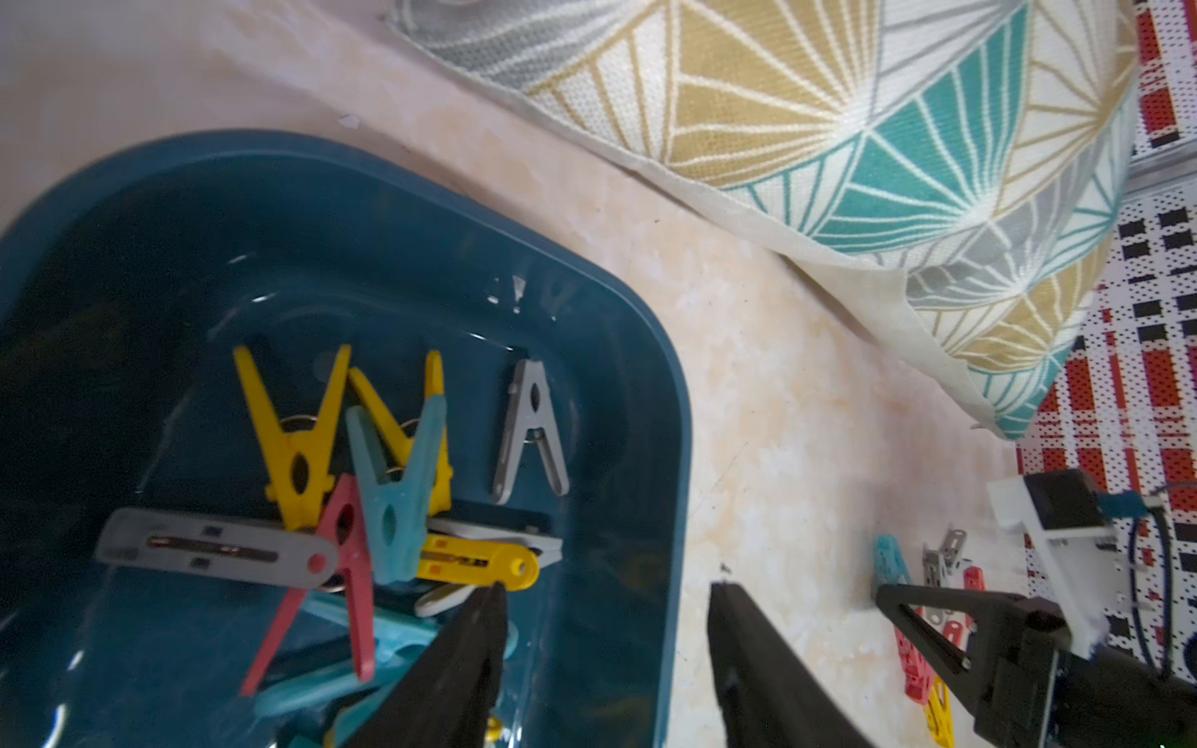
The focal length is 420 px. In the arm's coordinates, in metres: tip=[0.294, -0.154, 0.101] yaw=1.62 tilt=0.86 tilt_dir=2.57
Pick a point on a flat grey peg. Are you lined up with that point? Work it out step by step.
Flat grey peg: pixel (215, 546)
Spot straight below the gripper: (509, 559)
Offset right in the picture ~ -0.078 m
Offset up in the picture ~ 0.010 m
Picture right, in the arm's axes = (cos(yaw), sin(yaw)) = (cos(1.62), sin(1.62)) = (-0.049, 0.999)
Picture up, in the arm's axes = (-sin(yaw), cos(yaw)) = (-0.999, -0.049)
Move = offset right * picture right + offset up * picture up = -0.078 * (-0.049, 0.999) + 0.010 * (-0.999, -0.049) = (-0.006, -0.078) m
Target = tip + move = (0.294, -0.154) + (-0.006, -0.078) = (0.288, -0.232) m
Length of the move = sqrt((-0.006)**2 + (-0.078)**2) = 0.078 m
Lined up (within 0.02 m)? 0.078 >= 0.02, so no
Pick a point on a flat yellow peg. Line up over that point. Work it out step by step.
Flat yellow peg: pixel (476, 564)
Spot straight below the gripper: (509, 559)
Offset right in the picture ~ -0.008 m
Offset up in the picture ~ -0.002 m
Picture right, in the arm's axes = (cos(yaw), sin(yaw)) = (cos(1.62), sin(1.62)) = (-0.049, 0.999)
Picture up, in the arm's axes = (-sin(yaw), cos(yaw)) = (-0.999, -0.049)
Move = offset right * picture right + offset up * picture up = -0.008 * (-0.049, 0.999) + (-0.002) * (-0.999, -0.049) = (0.002, -0.008) m
Target = tip + move = (0.294, -0.154) + (0.002, -0.008) = (0.296, -0.162) m
Length of the move = sqrt(0.002**2 + (-0.008)**2) = 0.008 m
Already lined up (within 0.02 m)? 0.008 < 0.02, so yes
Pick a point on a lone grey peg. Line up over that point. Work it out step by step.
Lone grey peg: pixel (532, 434)
Spot straight below the gripper: (509, 559)
Offset right in the picture ~ 0.020 m
Offset up in the picture ~ 0.041 m
Picture right, in the arm's axes = (cos(yaw), sin(yaw)) = (cos(1.62), sin(1.62)) = (-0.049, 0.999)
Picture up, in the arm's axes = (-sin(yaw), cos(yaw)) = (-0.999, -0.049)
Move = offset right * picture right + offset up * picture up = 0.020 * (-0.049, 0.999) + 0.041 * (-0.999, -0.049) = (-0.042, 0.018) m
Target = tip + move = (0.294, -0.154) + (-0.042, 0.018) = (0.252, -0.136) m
Length of the move = sqrt((-0.042)**2 + 0.018**2) = 0.046 m
Already lined up (within 0.02 m)? 0.046 >= 0.02, so no
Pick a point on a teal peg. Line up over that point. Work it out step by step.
Teal peg: pixel (398, 493)
Spot straight below the gripper: (509, 559)
Offset right in the picture ~ -0.034 m
Offset up in the picture ~ 0.022 m
Picture right, in the arm's axes = (cos(yaw), sin(yaw)) = (cos(1.62), sin(1.62)) = (-0.049, 0.999)
Picture up, in the arm's axes = (-sin(yaw), cos(yaw)) = (-0.999, -0.049)
Move = offset right * picture right + offset up * picture up = -0.034 * (-0.049, 0.999) + 0.022 * (-0.999, -0.049) = (-0.020, -0.035) m
Target = tip + move = (0.294, -0.154) + (-0.020, -0.035) = (0.274, -0.189) m
Length of the move = sqrt((-0.020)**2 + (-0.035)**2) = 0.040 m
Already lined up (within 0.02 m)? 0.040 >= 0.02, so no
